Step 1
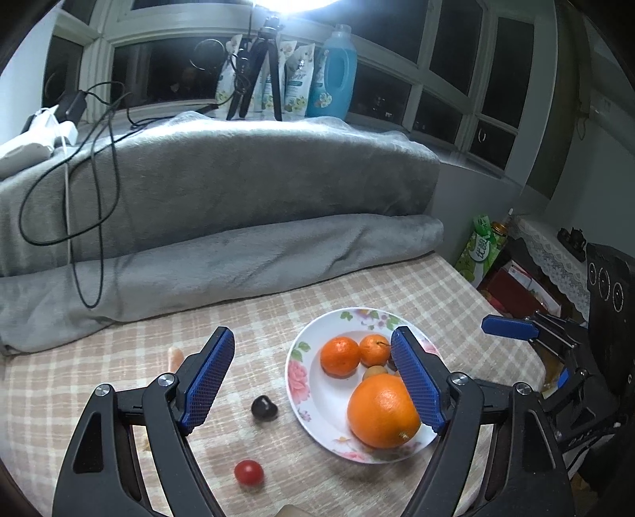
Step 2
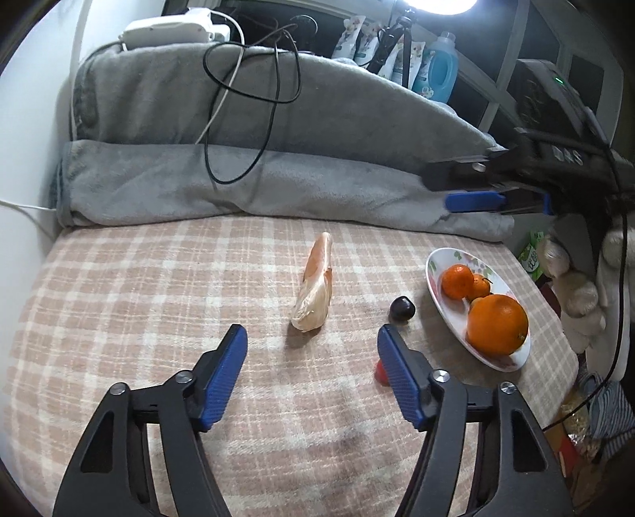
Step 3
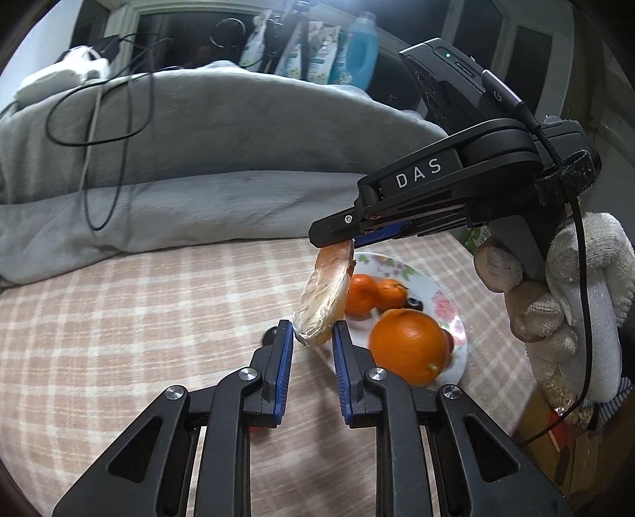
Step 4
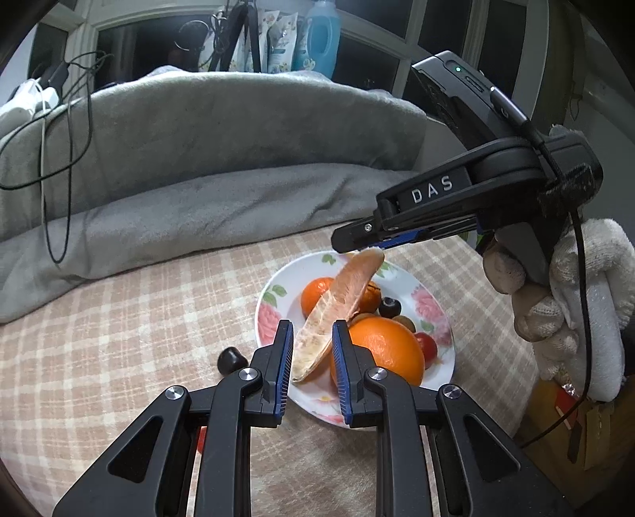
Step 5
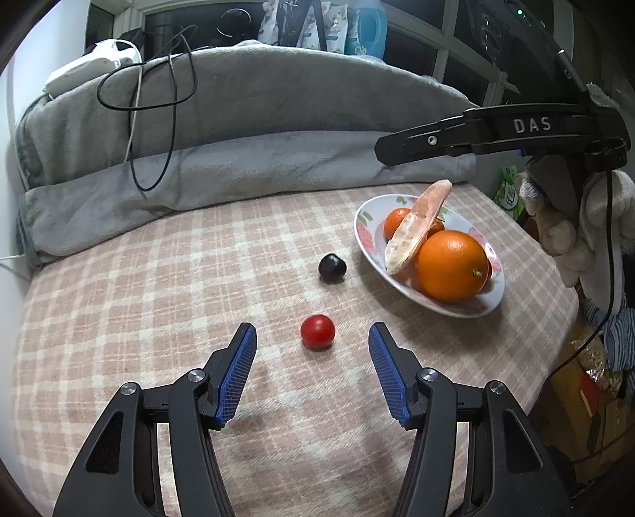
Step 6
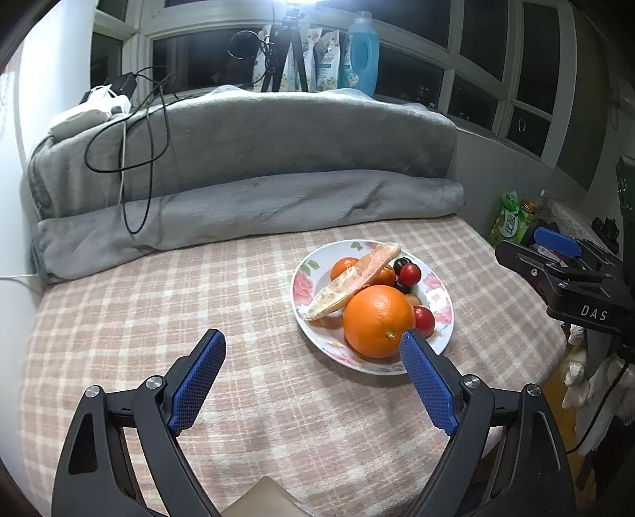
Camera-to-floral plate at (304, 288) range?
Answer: 25.2 cm.
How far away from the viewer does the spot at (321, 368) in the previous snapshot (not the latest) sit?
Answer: It's 16.1 cm away.
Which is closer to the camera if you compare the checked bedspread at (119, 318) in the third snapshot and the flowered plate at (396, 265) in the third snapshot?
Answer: The checked bedspread is nearer.
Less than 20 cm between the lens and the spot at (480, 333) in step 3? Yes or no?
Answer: no
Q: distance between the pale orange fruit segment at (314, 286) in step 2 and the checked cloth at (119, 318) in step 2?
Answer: roughly 16.1 cm
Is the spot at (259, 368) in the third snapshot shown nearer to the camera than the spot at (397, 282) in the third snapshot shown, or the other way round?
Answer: The spot at (259, 368) in the third snapshot shown, by the look of it.
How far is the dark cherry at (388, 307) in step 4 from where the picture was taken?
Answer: That's 22.2 cm.
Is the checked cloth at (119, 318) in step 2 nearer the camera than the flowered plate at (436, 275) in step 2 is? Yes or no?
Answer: yes
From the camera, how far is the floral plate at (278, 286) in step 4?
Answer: Estimated at 21.3 cm.
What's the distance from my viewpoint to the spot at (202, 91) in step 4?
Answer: I'd say 19.4 cm.
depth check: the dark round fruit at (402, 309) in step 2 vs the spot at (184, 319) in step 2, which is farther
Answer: The farther one is the dark round fruit at (402, 309) in step 2.
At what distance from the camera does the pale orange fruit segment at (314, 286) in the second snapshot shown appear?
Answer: Estimated at 17.7 cm.
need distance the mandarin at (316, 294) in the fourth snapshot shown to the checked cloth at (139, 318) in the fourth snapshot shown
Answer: Roughly 17.1 cm in a straight line.
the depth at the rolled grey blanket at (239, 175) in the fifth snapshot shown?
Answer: 27.0 cm.
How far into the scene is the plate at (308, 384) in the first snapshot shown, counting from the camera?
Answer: About 21.3 cm.
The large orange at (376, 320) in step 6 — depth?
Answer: The depth is 17.8 cm.
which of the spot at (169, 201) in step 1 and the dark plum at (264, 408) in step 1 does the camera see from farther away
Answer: The spot at (169, 201) in step 1 is the farther one.
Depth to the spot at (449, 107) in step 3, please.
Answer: It's about 9.7 cm away.
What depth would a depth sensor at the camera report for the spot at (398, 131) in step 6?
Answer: Maybe 36.5 cm.
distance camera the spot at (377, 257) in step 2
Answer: That's 28.9 cm.
